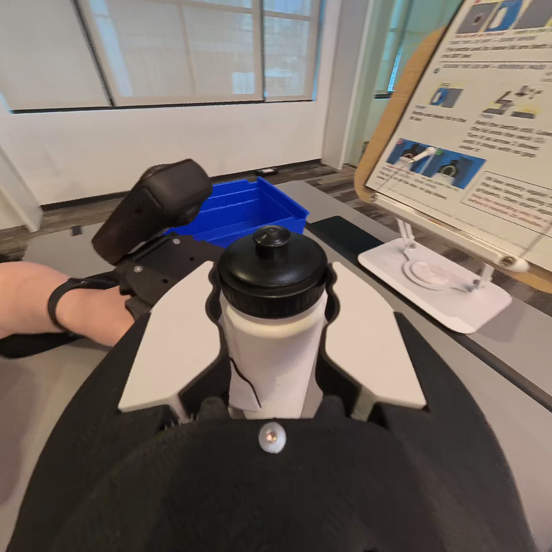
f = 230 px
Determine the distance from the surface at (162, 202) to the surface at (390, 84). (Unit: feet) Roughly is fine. around 15 feet
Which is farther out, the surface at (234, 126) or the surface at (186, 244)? the surface at (234, 126)
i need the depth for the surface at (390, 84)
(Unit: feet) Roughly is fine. around 11 feet
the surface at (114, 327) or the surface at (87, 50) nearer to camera the surface at (114, 327)
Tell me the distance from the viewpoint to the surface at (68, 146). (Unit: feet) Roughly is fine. around 7 feet
